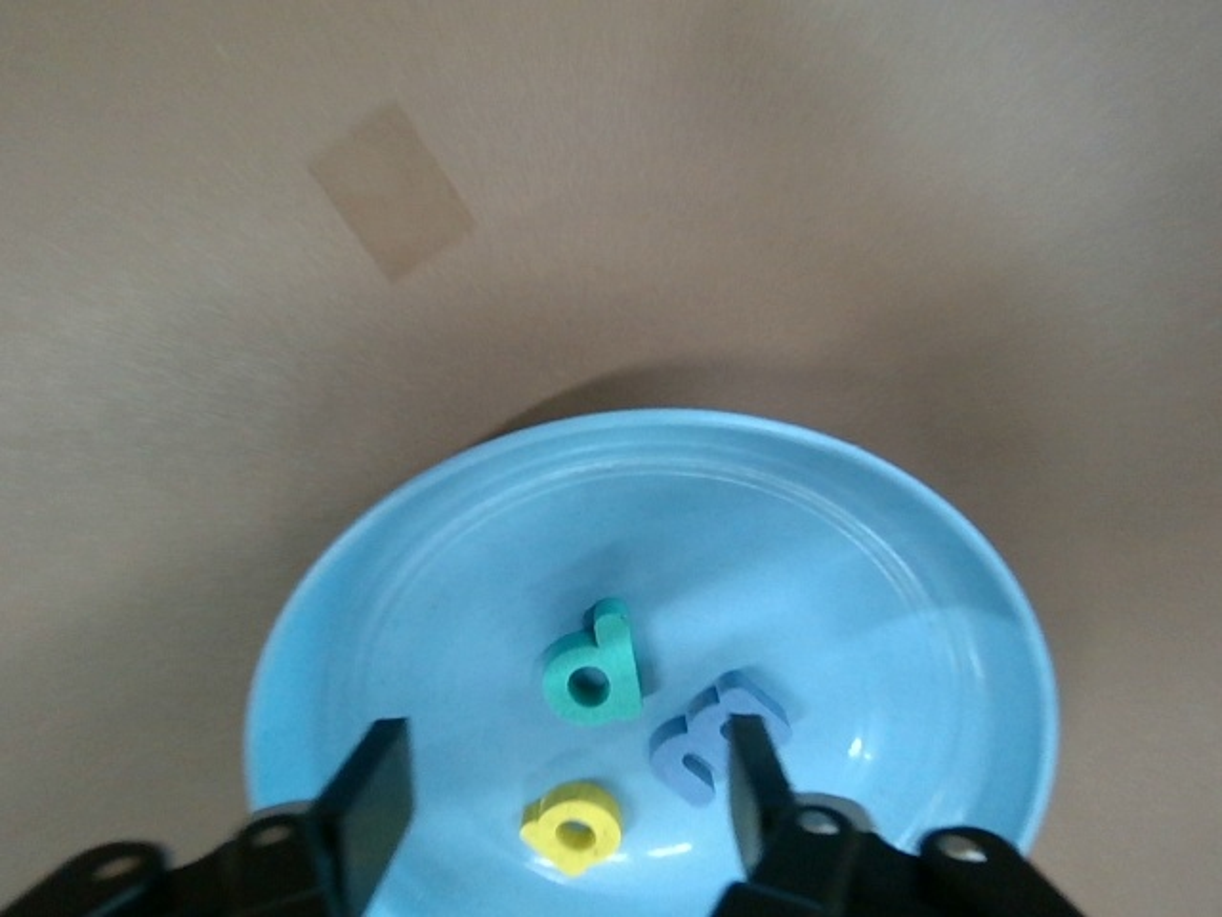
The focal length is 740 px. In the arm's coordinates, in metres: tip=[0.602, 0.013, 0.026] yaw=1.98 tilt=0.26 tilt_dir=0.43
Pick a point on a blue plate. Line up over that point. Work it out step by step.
Blue plate: at (650, 631)
Going straight down, the gripper lands at: (574, 682)
Error right in the image ≈ 0.020 m
Error up in the image ≈ 0.011 m
Image right, in the arm's axes = (cos(yaw), sin(yaw)) = (cos(1.98), sin(1.98)) = (-0.398, 0.917)
Image up, in the arm's axes = (-sin(yaw), cos(yaw)) = (-0.917, -0.398)
Move = error right × image right + error up × image up = 0.020 × (-0.398, 0.917) + 0.011 × (-0.917, -0.398) = (-0.018, 0.014) m
Target = tip + move = (0.602, 0.013) + (-0.018, 0.014) = (0.584, 0.027) m
Distance to move = √((-0.018)² + 0.014²) = 0.023 m
Lined up to begin with (within 0.02 m)? 0.023 ≥ 0.02, so no
